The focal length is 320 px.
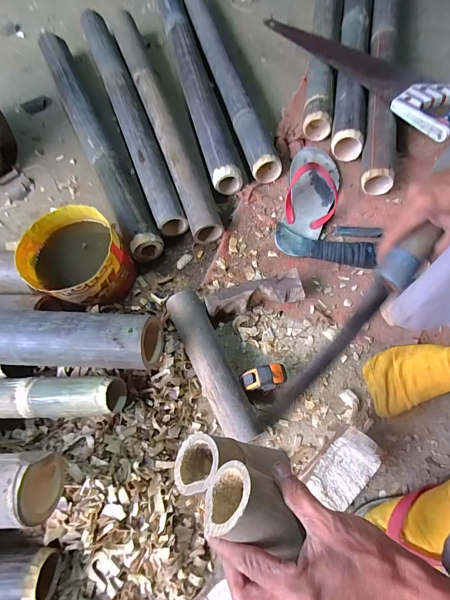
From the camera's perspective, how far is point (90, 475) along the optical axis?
1.490 ft

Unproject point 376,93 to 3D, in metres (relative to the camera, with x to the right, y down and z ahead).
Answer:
(0.285, -0.380, 0.578)

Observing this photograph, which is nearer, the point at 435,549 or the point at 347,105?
the point at 435,549

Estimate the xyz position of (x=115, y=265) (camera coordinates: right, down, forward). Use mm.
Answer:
(-167, -52, 536)

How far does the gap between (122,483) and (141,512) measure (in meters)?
0.045

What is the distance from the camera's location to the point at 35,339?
0.444 m

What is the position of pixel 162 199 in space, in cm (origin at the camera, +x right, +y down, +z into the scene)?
(-10.4, -17.4, 59.3)

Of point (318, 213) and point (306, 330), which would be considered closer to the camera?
point (306, 330)

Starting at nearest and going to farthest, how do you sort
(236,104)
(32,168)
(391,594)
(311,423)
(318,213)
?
1. (391,594)
2. (311,423)
3. (318,213)
4. (236,104)
5. (32,168)

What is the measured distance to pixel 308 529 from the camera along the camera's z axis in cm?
21.8

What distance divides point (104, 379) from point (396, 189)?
59.2 cm

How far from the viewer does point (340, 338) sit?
34.0cm

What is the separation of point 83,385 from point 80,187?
0.431m

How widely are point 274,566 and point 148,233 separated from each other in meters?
0.495

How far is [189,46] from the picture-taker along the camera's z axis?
73.4 cm

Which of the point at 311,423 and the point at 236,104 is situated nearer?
the point at 311,423

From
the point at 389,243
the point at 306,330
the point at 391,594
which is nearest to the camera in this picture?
the point at 391,594

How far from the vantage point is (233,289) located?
1.742 ft

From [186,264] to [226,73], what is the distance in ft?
1.357

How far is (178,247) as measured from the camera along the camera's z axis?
62.2cm

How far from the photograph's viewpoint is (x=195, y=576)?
409mm

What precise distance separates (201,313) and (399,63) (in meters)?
0.648

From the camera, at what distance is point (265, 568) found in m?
0.207
